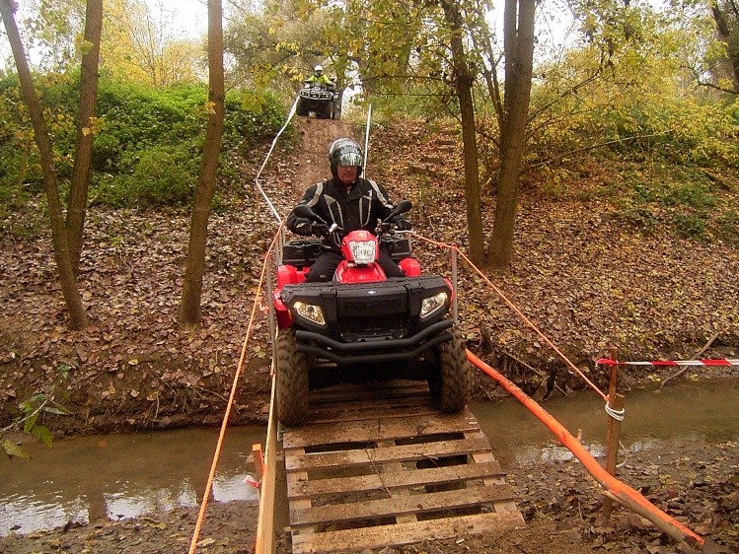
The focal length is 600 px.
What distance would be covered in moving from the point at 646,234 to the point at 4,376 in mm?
10183

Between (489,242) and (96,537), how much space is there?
6.70m

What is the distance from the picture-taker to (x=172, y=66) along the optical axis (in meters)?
25.4

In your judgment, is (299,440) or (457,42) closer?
(299,440)

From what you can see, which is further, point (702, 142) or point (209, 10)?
point (702, 142)

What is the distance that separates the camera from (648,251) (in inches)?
405

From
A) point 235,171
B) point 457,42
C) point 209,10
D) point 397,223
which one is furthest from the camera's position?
point 235,171

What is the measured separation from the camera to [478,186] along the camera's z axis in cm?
912

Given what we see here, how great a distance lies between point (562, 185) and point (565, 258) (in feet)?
7.95

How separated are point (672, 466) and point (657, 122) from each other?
7974mm

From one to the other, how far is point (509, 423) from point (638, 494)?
11.2ft

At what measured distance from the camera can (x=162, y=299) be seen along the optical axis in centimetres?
793

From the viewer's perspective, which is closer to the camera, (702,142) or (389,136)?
(702,142)

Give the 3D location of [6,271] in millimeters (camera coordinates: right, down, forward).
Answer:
(-4884, -73, 8011)

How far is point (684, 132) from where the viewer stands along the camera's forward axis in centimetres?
1075

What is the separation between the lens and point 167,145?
11599 millimetres

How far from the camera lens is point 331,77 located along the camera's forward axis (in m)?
12.8

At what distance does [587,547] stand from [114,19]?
24486 millimetres

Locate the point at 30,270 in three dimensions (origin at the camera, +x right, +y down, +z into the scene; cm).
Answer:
(-463, -9, 812)

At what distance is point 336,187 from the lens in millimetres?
5368

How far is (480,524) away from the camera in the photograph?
3.69 meters

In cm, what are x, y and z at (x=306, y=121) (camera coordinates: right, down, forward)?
(-154, -380, 1455)

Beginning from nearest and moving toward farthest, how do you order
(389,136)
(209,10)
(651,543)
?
(651,543) → (209,10) → (389,136)
